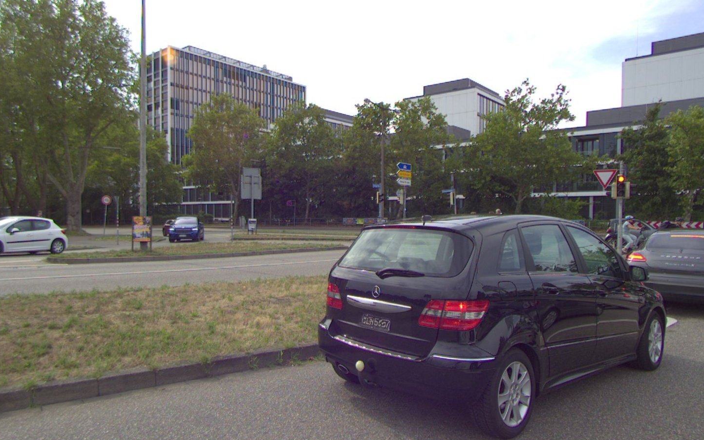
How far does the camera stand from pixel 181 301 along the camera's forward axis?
6.60 m

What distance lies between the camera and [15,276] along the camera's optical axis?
922cm

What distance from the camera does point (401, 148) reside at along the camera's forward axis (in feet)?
154

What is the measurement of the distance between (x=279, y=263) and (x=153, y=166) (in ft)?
221

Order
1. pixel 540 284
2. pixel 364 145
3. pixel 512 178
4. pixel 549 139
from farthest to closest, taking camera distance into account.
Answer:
1. pixel 364 145
2. pixel 512 178
3. pixel 549 139
4. pixel 540 284

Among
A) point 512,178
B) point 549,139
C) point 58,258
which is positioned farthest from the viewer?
point 512,178

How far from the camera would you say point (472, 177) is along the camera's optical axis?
45186mm

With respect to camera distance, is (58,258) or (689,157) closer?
(58,258)

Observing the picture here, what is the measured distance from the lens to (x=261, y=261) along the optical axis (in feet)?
45.8

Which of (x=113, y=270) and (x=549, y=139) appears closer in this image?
(x=113, y=270)

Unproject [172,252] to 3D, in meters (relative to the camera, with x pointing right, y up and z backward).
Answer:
(-6.13, -1.07, -15.92)

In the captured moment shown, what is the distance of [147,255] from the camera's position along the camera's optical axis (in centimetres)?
1526

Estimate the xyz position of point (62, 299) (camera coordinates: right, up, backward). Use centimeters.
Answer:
(-379, -100, -599)

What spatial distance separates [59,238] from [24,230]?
4.96 ft

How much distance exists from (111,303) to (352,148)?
141 feet

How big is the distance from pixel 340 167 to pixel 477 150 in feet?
47.5

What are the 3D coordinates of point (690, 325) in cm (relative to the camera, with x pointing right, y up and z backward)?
(497, -150, -755)

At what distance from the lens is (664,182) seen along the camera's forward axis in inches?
1517

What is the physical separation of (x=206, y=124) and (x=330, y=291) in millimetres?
61370

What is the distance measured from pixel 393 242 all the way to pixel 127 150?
77781 millimetres

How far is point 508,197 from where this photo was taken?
4667cm

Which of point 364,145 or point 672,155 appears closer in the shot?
point 672,155

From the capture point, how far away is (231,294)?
731 cm
